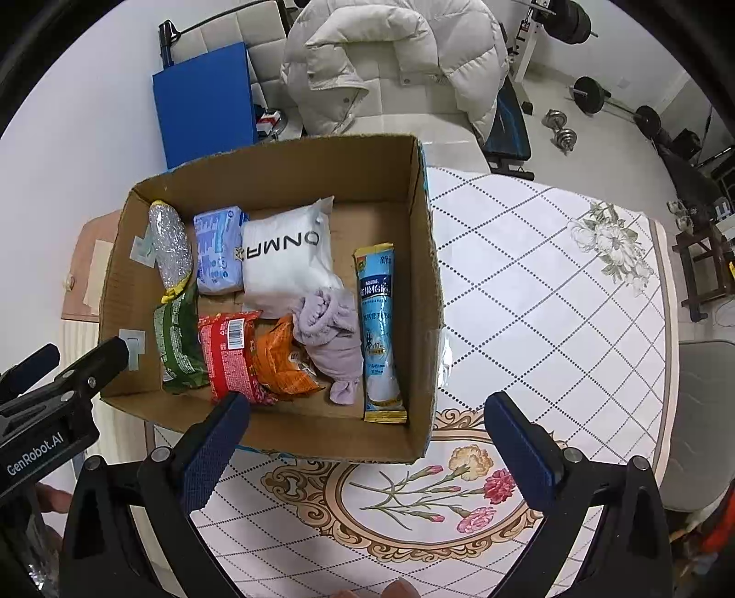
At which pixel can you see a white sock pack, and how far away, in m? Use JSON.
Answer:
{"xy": [287, 262], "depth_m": 0.238}

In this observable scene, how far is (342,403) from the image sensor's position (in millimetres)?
251

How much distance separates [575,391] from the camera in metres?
0.26

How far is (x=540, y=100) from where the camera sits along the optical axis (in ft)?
3.71

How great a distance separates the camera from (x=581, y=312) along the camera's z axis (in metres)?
0.27

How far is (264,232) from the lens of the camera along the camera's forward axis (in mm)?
249

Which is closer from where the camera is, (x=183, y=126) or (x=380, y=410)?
(x=380, y=410)

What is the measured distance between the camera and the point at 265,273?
0.800ft

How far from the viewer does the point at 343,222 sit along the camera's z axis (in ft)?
0.98

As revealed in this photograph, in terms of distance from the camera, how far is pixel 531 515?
238mm

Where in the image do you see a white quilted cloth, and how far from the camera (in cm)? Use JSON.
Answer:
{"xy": [551, 299], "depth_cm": 27.8}

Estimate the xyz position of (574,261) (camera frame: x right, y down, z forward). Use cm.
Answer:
(26.4, -6.5, 28.2)

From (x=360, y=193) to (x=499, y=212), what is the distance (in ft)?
0.55

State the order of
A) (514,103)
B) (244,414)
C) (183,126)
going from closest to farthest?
1. (244,414)
2. (183,126)
3. (514,103)

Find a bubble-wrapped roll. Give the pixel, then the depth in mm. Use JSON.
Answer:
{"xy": [170, 246], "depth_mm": 270}

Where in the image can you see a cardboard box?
[423,258]

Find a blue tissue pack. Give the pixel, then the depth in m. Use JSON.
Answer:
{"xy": [217, 249], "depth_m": 0.265}

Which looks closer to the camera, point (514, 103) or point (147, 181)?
point (147, 181)

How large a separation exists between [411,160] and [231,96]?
664 millimetres

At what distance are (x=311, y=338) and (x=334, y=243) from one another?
0.422ft

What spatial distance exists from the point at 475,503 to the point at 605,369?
9.12 inches

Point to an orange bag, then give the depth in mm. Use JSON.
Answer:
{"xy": [283, 364], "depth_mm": 241}

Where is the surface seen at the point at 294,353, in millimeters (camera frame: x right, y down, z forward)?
(-65, 37, 249)
